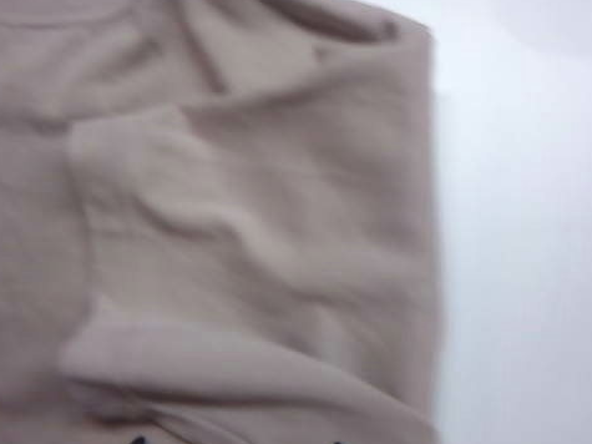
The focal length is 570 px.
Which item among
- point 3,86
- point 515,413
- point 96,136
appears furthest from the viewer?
point 3,86

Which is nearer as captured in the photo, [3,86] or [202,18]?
[202,18]

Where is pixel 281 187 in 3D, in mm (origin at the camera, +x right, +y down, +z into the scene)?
(-7, -15, 250)

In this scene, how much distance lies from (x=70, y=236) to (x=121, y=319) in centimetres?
5.1

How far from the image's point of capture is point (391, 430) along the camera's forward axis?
21.1 centimetres

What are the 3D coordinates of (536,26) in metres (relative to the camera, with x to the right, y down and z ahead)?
(0.101, -0.082, 0.241)

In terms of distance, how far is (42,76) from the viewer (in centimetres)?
29.5

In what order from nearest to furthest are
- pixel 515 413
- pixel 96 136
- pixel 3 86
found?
pixel 515 413, pixel 96 136, pixel 3 86

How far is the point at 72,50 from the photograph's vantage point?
0.292 metres

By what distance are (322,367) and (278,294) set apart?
0.046 metres

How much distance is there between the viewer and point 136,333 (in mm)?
241

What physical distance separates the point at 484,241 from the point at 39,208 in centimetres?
21.5

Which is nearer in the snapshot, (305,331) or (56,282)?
(305,331)

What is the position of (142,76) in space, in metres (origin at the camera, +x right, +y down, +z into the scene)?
(-0.076, -0.072, 0.281)

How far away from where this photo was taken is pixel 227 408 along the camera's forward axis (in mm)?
231

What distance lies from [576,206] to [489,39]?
0.079m

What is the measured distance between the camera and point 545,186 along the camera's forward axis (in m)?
0.231

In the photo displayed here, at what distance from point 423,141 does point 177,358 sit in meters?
0.131

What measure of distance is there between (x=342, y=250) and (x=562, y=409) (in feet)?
0.339

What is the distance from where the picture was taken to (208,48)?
0.266 m

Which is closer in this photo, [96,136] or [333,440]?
[333,440]

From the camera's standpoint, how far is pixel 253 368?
0.719 feet

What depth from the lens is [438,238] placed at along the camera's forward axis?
238 millimetres
